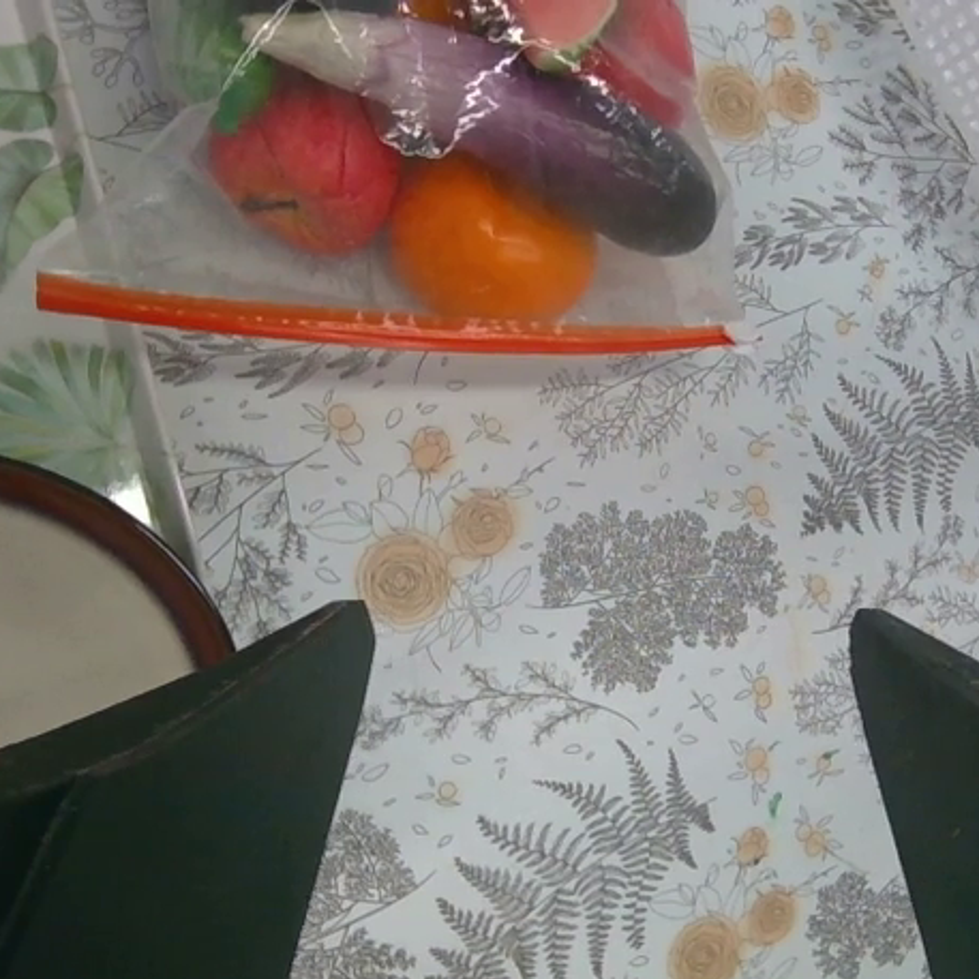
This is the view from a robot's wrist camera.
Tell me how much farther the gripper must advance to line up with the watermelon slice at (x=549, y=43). 20.6 cm
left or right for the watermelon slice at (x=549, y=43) left
